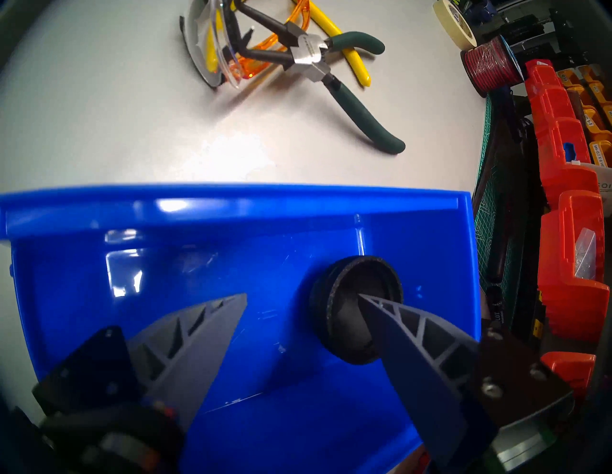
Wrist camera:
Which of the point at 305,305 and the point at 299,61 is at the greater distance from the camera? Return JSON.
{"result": "point at 305,305"}
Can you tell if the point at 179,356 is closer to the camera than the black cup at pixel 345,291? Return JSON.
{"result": true}
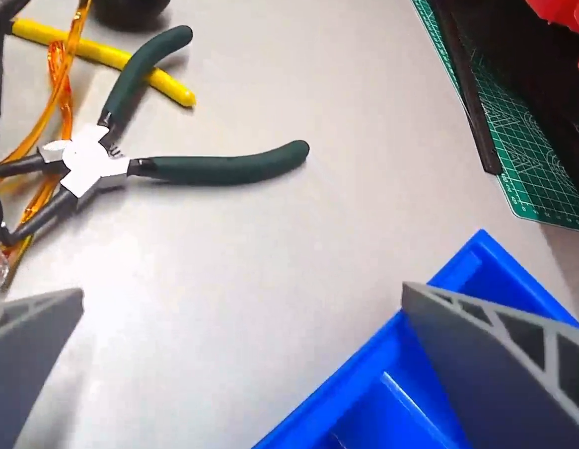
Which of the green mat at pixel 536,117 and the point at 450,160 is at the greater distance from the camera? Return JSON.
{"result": "green mat at pixel 536,117"}
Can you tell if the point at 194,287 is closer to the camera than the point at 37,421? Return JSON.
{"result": false}
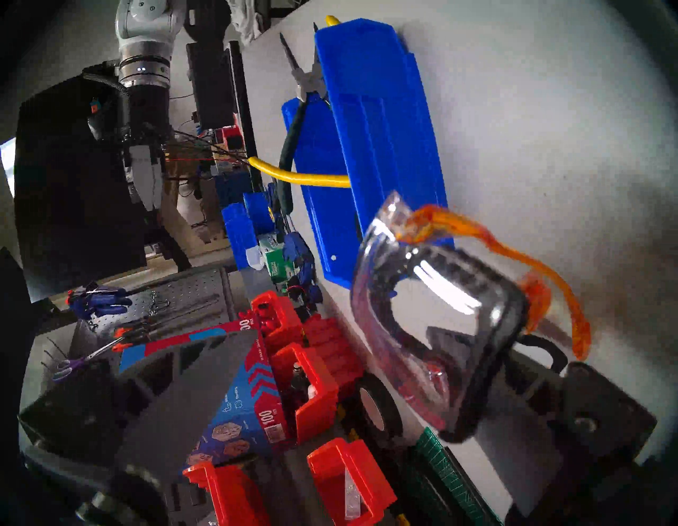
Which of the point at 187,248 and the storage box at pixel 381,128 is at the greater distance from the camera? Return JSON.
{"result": "point at 187,248"}
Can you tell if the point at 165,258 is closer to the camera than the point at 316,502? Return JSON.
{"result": false}
